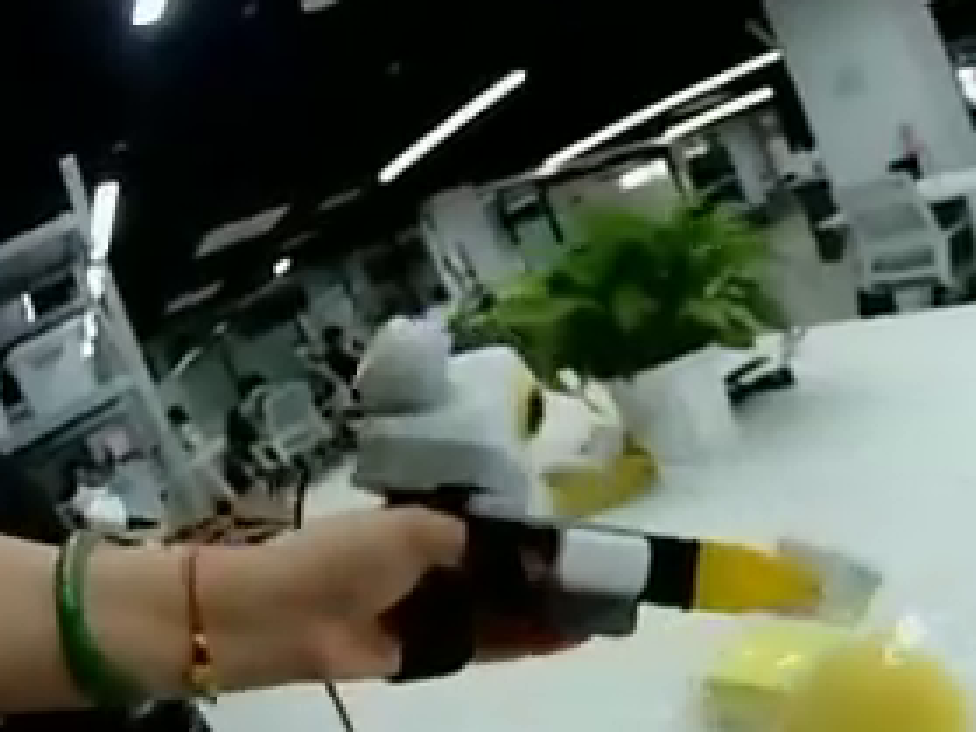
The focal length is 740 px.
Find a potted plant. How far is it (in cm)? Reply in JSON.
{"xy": [638, 313], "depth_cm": 80.3}
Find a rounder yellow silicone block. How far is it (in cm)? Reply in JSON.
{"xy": [879, 709], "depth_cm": 25.1}
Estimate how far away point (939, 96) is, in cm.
464.0
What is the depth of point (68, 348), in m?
2.14
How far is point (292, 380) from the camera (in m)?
5.64
